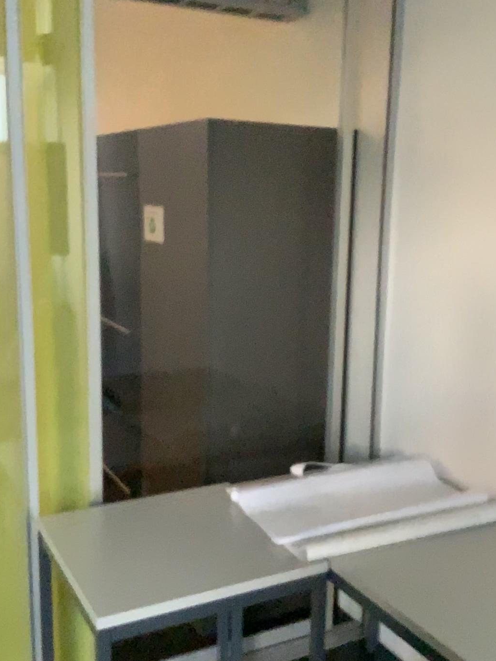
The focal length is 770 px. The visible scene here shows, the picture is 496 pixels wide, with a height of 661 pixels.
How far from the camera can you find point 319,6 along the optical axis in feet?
9.77

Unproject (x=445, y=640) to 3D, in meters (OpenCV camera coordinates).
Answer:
(0.42, 0.66, 1.62)

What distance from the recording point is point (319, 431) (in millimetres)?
2996

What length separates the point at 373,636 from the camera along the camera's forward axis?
2.89 metres

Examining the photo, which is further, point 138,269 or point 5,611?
point 138,269

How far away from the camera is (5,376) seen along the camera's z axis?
221 centimetres

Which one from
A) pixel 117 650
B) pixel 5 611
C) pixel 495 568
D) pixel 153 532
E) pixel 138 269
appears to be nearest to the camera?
pixel 495 568

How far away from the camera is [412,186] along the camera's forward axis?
8.43ft

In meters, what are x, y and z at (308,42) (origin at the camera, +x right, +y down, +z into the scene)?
(0.24, -1.16, 3.09)

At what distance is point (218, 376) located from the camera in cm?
275

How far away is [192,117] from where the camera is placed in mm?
4112

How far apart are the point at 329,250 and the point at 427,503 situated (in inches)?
39.1

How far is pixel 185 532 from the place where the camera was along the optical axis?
212cm

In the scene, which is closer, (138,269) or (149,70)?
(138,269)

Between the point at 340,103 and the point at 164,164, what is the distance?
72cm

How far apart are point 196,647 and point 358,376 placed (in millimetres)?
1170

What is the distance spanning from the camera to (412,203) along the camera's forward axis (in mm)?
2575

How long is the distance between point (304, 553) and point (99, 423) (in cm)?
102

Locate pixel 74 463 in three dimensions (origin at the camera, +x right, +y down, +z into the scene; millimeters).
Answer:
(-523, 401, 2362)

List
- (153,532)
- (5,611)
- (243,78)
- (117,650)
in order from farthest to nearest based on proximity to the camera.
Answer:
(243,78), (117,650), (5,611), (153,532)

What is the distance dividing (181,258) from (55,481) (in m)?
0.93

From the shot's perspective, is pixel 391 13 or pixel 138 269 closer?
pixel 391 13

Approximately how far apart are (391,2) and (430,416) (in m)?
1.42
